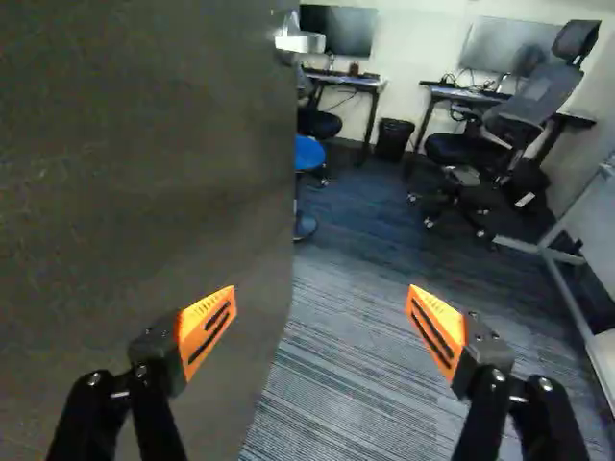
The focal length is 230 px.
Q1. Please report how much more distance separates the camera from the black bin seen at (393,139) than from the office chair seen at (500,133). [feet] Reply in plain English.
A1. The depth offset of the black bin seen at (393,139) relative to the office chair seen at (500,133) is 3.4 feet.

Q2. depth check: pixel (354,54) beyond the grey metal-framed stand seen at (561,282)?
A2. Yep

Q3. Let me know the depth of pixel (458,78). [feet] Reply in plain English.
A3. The z-distance from the camera to pixel (458,78) is 7.0 feet.

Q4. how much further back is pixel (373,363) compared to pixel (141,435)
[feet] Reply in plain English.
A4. Pixel (373,363) is more remote from the camera than pixel (141,435) by 2.9 feet.

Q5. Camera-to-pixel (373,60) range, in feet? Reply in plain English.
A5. The distance between the lens and pixel (373,60) is 7.6 feet.

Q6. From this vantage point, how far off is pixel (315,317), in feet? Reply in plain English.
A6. The estimated depth of pixel (315,317) from the camera is 3.6 feet.

